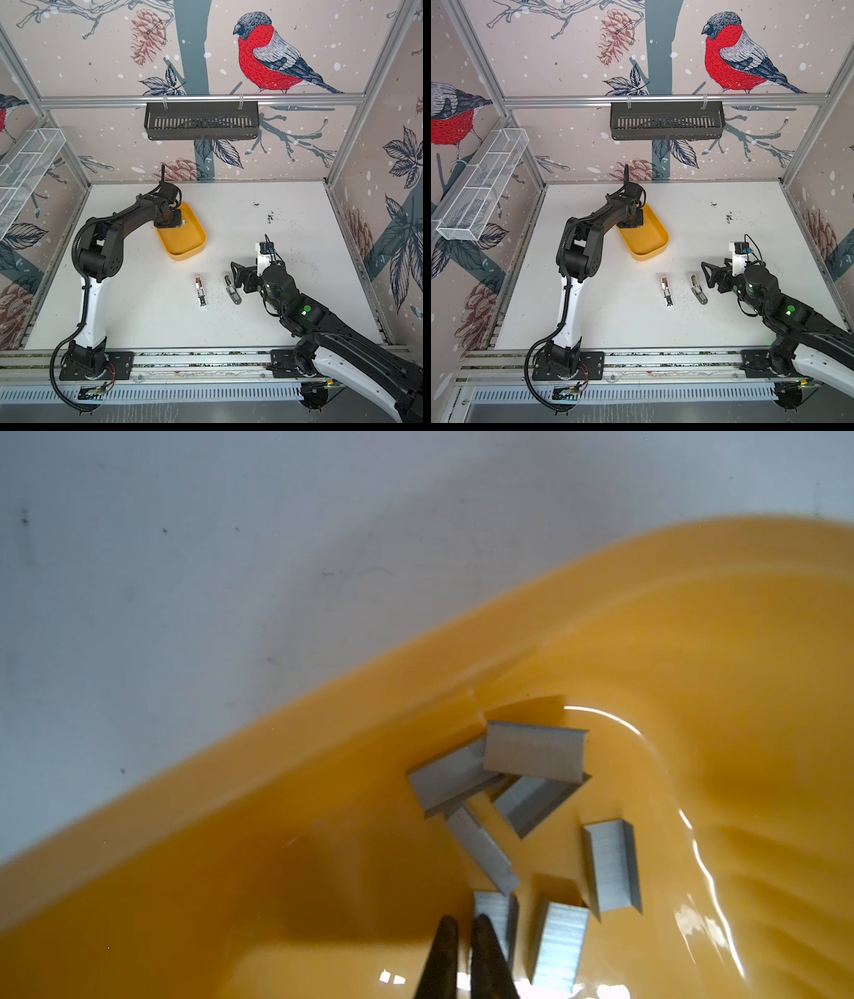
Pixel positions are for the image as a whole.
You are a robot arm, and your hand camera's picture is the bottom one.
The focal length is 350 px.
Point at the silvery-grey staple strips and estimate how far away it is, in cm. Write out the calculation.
Location: (533, 755)
Edge pixels: (484, 743), (583, 759)
Size in pixels = sqrt((583 - 484)^2 + (759 - 743)^2) = 100 px
Real size: about 2.6 cm
Depth = focal length * real size / size in pixels = 350 * 2.6 / 100 = 9.1 cm
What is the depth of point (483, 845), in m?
0.097
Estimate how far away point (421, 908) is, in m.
0.099
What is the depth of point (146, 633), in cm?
9.5
